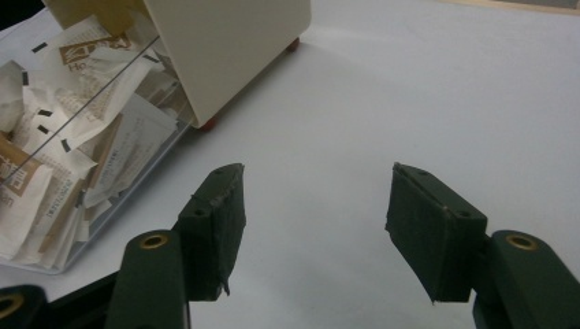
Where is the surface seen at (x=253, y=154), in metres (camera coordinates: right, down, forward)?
(-0.025, -0.007, 0.205)

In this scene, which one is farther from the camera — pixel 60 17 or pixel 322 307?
pixel 60 17

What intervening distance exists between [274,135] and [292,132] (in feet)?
0.042

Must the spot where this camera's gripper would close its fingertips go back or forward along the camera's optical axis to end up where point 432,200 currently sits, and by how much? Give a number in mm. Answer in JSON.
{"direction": "back", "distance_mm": 37}

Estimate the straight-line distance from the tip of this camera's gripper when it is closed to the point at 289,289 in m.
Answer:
0.065

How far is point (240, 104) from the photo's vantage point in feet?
0.785

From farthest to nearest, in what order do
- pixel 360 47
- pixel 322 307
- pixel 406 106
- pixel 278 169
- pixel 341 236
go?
pixel 360 47 > pixel 406 106 > pixel 278 169 > pixel 341 236 > pixel 322 307

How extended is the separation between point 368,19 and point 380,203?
22.3 cm

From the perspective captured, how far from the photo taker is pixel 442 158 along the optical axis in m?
0.187

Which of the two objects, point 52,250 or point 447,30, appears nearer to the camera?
point 52,250

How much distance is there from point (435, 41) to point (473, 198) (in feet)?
0.555

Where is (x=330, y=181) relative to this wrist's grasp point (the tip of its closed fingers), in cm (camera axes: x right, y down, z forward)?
(1.6, 0.4, 7.2)

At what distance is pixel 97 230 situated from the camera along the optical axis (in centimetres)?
16.9

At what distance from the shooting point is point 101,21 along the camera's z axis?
210 mm

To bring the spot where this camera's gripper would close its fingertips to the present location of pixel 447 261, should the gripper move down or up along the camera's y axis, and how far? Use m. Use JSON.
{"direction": "down", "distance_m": 0.017}

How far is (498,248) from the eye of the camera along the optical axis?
0.063 meters

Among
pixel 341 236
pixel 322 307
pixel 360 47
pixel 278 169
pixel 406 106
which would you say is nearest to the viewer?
pixel 322 307

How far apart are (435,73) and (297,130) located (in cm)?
12.6

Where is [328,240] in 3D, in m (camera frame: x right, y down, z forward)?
(0.021, 0.041, 0.160)

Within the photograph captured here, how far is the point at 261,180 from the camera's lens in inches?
7.48

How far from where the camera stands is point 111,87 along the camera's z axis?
0.521 ft

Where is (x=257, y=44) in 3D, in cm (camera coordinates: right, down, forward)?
(-2.4, -8.9, 22.1)

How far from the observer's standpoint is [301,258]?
15.5 cm

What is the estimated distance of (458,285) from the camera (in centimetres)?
7.3

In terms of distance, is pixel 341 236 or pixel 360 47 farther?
pixel 360 47

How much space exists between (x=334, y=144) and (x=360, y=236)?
6.8cm

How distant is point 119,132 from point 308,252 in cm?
11.8
